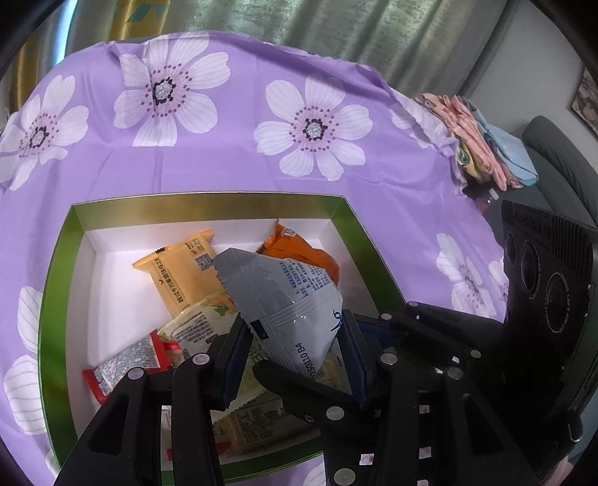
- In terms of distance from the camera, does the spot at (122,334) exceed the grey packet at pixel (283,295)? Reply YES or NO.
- YES
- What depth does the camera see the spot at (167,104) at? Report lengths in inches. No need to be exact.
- 11 inches
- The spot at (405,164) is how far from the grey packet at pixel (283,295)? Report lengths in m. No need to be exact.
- 0.48 meters
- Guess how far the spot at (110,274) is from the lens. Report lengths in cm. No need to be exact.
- 17 centimeters
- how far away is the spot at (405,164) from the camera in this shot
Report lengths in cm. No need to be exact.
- 44 centimeters
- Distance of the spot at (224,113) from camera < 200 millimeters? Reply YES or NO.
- NO
